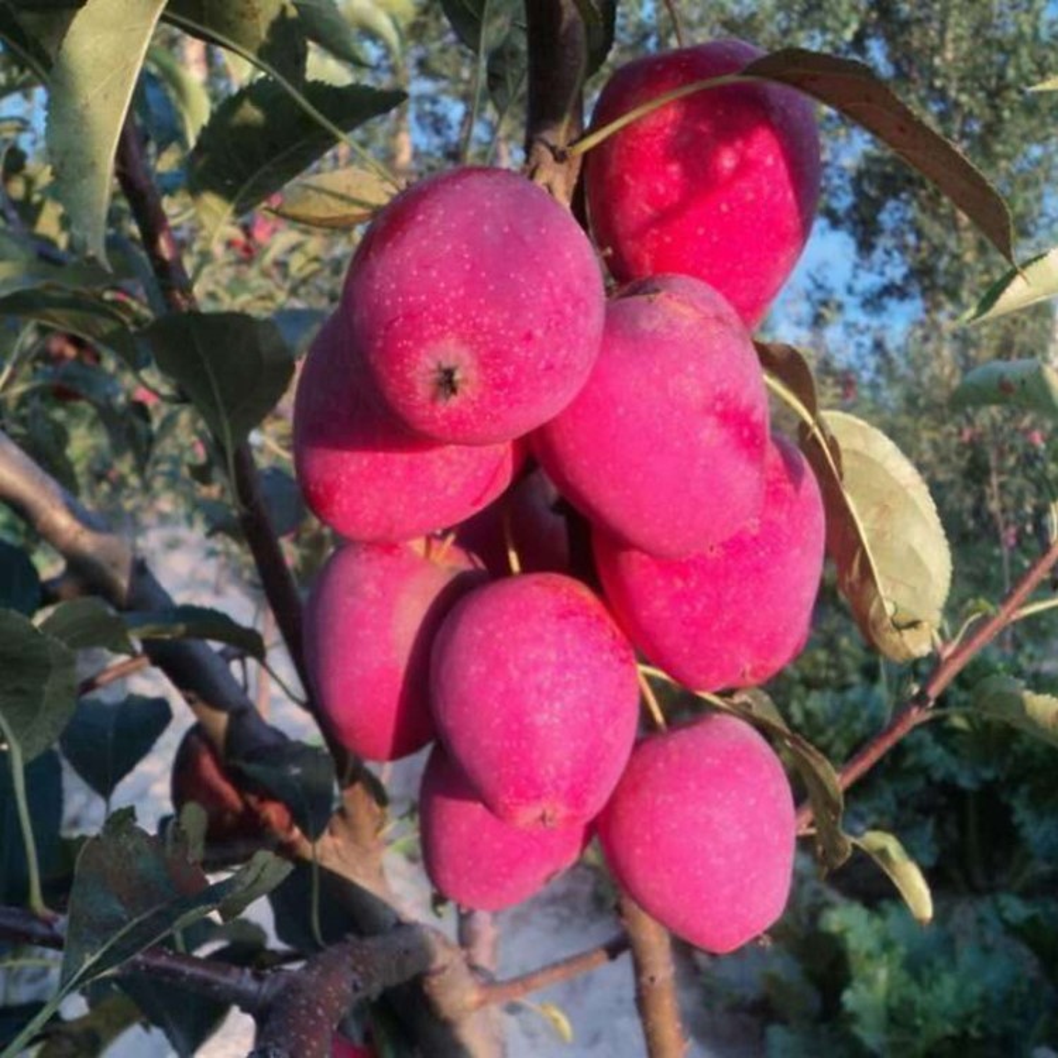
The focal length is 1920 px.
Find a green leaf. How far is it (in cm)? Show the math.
Pixel: (893, 133)
Edge pixels: (783, 48), (1012, 226)
Apparent size = √((1012 - 783)² + (226 - 48)²) = 290 px
True size ≈ 5.9 cm
Distance from the camera = focal length · true size / apparent size = 1920 · 5.9 / 290 = 39.1 cm
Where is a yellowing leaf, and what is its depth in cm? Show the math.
Pixel: (882, 536)
Edge pixels: (842, 412), (919, 655)
Apparent size = √((919 - 842)² + (655 - 412)²) = 255 px
True size ≈ 6.0 cm
Distance from the camera = focal length · true size / apparent size = 1920 · 6.0 / 255 = 45.2 cm
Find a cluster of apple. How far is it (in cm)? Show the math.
Pixel: (605, 436)
Edge pixels: (528, 895), (627, 69)
Apparent size = √((627 - 528)² + (895 - 69)²) = 832 px
True size ≈ 18.7 cm
Distance from the camera = focal length · true size / apparent size = 1920 · 18.7 / 832 = 43.2 cm
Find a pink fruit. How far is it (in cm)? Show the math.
Pixel: (704, 175)
Edge pixels: (662, 54), (758, 322)
Apparent size = √((758 - 662)² + (322 - 54)²) = 285 px
True size ≈ 6.4 cm
Distance from the camera = focal length · true size / apparent size = 1920 · 6.4 / 285 = 43.1 cm
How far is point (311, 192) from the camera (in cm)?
46.7
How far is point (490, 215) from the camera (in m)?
0.386
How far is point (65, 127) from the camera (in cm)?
38.9
